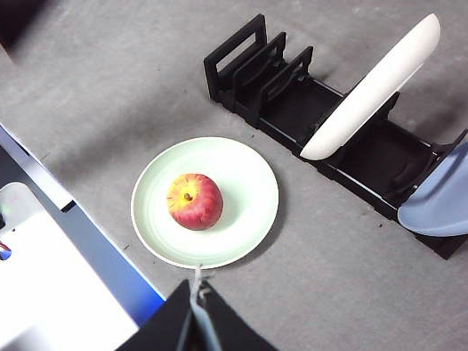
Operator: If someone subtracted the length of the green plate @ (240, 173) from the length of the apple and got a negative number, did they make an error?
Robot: no
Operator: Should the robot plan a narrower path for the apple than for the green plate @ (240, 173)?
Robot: yes
